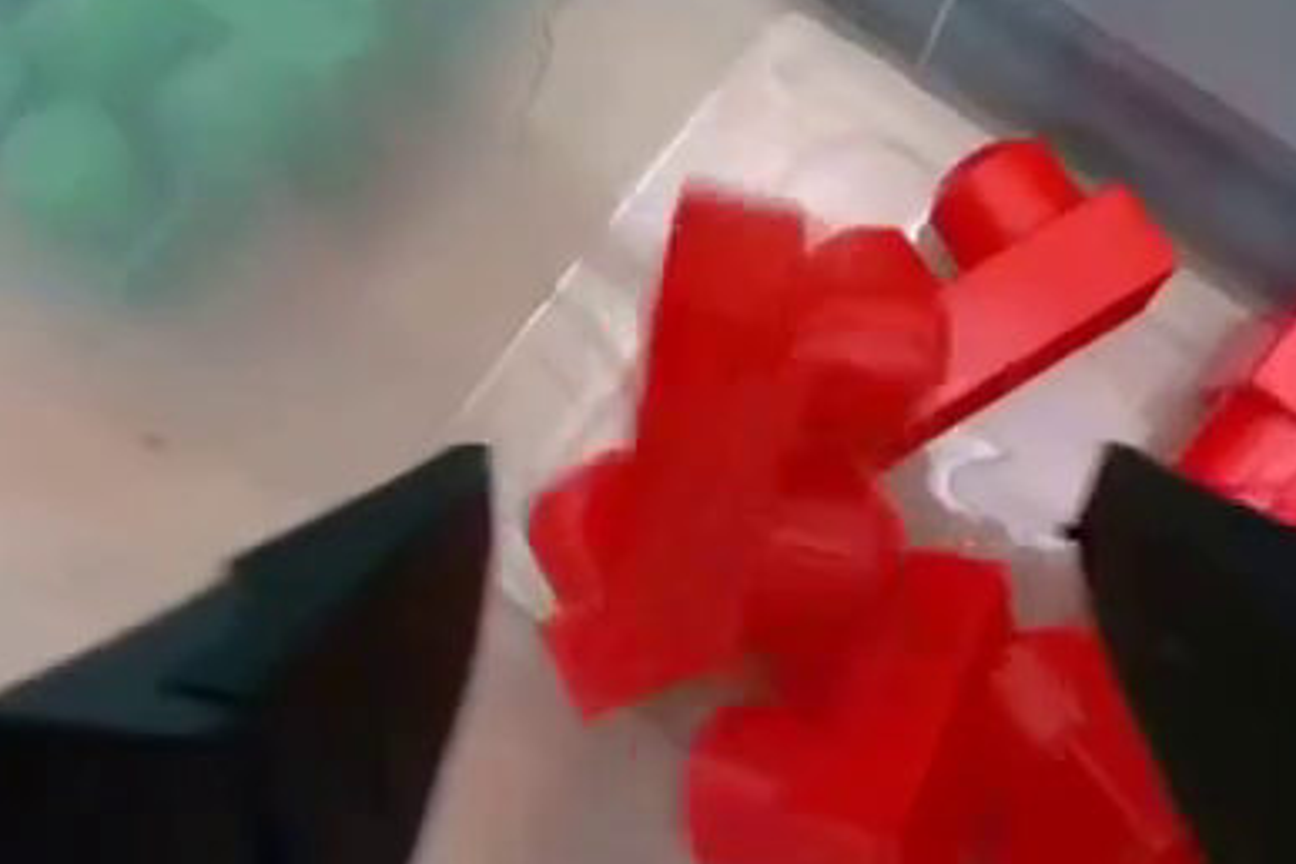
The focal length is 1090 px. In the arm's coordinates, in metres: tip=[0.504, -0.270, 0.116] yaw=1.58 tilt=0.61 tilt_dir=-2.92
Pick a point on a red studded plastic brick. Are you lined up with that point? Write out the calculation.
Red studded plastic brick: at (741, 443)
Going straight down, the gripper lands at: (804, 488)
Offset right in the picture ≈ -0.007 m
Offset up in the picture ≈ 0.005 m
Picture right, in the arm's axes = (cos(yaw), sin(yaw)) = (cos(1.58), sin(1.58)) = (-0.009, 1.000)
Picture up, in the arm's axes = (-sin(yaw), cos(yaw)) = (-1.000, -0.009)
Move = offset right * picture right + offset up * picture up = -0.007 * (-0.009, 1.000) + 0.005 * (-1.000, -0.009) = (-0.005, -0.007) m
New position = tip + move = (0.504, -0.270) + (-0.005, -0.007) = (0.499, -0.277) m
Distance to move = sqrt((-0.005)^2 + (-0.007)^2) = 0.009 m
Lined up (within 0.02 m)? 0.009 < 0.02, so yes
